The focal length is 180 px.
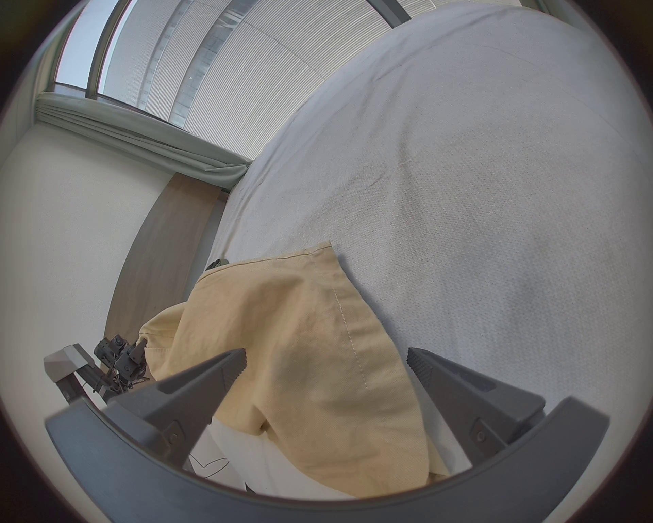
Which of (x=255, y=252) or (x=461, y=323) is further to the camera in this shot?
(x=255, y=252)

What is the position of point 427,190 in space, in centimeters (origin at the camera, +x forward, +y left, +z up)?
(12.6, -8.4, 5.9)

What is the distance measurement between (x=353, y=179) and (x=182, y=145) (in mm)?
1324

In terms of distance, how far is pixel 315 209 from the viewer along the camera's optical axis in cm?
24.1

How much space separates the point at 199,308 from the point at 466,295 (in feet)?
0.68

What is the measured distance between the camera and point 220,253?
65.7cm

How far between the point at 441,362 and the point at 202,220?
136.5 centimetres

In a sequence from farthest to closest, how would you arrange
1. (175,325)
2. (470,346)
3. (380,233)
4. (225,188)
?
1. (225,188)
2. (175,325)
3. (380,233)
4. (470,346)

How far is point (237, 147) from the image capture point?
102.3 cm

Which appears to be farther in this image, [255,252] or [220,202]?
[220,202]

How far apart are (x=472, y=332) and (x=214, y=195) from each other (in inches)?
60.20

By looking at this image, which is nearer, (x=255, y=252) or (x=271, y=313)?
(x=271, y=313)

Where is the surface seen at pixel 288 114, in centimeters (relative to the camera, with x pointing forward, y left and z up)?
(92.1, 23.8, 95.1)

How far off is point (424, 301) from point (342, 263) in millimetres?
87

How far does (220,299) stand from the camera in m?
0.13

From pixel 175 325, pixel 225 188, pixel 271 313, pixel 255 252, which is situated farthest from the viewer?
pixel 225 188

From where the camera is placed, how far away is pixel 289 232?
0.908 feet

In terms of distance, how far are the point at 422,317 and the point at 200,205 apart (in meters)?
1.42

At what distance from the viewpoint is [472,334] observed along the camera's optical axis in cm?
7.8

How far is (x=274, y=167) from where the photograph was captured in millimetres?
517

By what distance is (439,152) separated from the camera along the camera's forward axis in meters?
0.12

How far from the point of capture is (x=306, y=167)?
323 mm

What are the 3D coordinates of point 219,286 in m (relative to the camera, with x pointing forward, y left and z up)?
(0.140, 0.093, -0.022)
